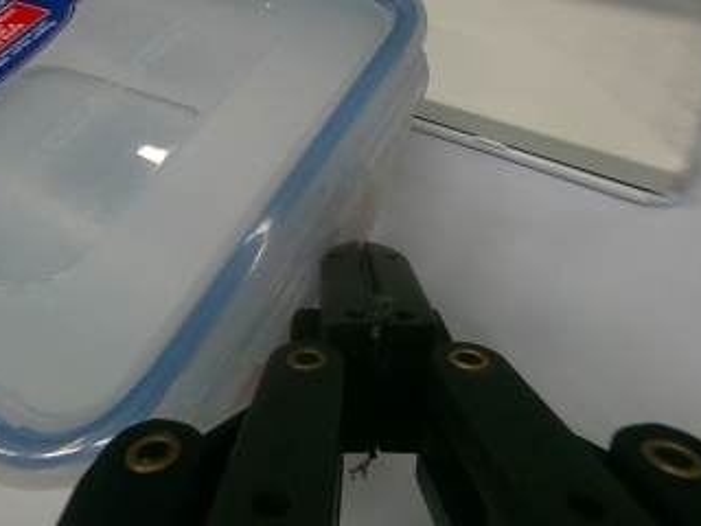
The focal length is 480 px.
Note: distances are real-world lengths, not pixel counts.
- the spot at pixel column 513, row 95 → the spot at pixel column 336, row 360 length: 135 mm
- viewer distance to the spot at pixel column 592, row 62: 176 mm
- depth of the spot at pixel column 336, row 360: 72 mm
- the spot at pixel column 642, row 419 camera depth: 124 mm
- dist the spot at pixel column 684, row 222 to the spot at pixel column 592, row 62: 65 mm
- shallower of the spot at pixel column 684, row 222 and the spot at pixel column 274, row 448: the spot at pixel column 274, row 448
